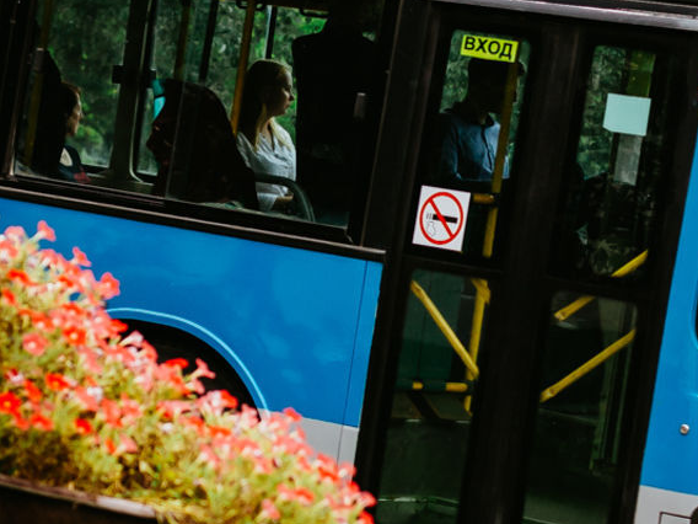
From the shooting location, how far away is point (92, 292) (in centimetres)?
673

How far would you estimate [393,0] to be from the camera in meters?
14.5

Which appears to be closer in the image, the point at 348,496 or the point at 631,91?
the point at 348,496

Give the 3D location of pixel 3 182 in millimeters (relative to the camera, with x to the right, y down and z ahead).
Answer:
(-1465, -336, 15776)

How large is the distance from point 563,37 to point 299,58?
139cm

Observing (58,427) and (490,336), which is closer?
(58,427)

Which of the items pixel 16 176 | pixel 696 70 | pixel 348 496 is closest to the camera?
pixel 348 496

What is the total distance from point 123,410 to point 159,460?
103 mm

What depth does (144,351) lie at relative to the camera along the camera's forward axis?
6715 millimetres

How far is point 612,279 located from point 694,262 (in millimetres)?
467

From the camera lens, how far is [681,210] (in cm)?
1321

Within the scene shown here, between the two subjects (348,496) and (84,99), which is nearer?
(348,496)

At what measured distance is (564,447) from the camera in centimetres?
1358

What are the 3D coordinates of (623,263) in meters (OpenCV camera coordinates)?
(1.00, 0.01, 13.49)

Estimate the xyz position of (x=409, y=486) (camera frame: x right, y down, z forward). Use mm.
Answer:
(231, 850, 14094)

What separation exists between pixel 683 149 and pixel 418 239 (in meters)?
1.35

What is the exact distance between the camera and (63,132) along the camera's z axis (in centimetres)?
1569

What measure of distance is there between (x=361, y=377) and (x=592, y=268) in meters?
1.16

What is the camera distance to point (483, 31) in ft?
46.5

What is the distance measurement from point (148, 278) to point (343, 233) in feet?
3.48

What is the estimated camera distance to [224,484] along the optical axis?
5.96 m

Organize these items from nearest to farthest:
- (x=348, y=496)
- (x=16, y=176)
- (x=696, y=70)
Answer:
(x=348, y=496) < (x=696, y=70) < (x=16, y=176)

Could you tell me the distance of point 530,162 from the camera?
45.2 ft
